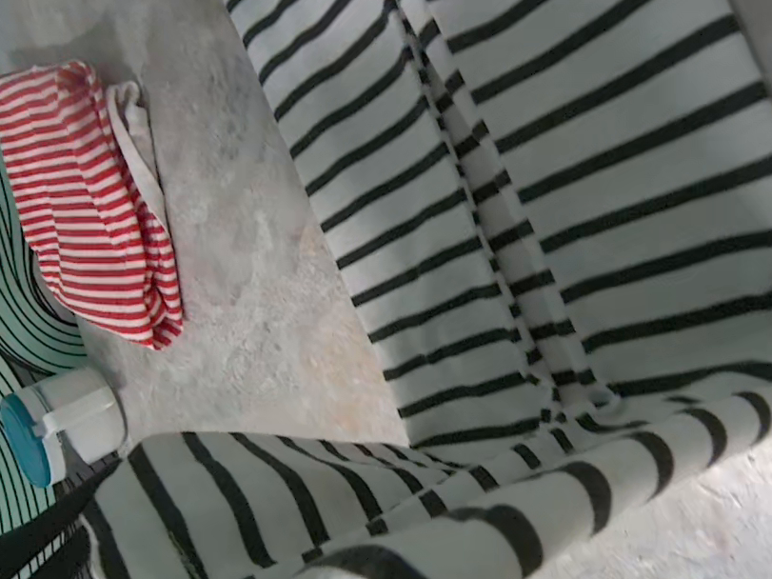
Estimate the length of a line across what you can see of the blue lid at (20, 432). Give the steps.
True size ≈ 8.5 cm
Edges: (6, 397), (43, 487)
Apparent size = √((43 − 6)² + (487 − 397)²) = 97 px
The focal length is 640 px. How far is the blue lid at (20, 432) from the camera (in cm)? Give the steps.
Depth = focal length × true size / apparent size = 640 × 8.5 / 97 = 56.1 cm
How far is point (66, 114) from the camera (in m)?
0.41
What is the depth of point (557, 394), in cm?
25.2
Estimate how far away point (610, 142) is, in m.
0.21
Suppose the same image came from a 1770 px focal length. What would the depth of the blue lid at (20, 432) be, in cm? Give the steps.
Depth = focal length × true size / apparent size = 1770 × 8.5 / 97 = 155.1 cm
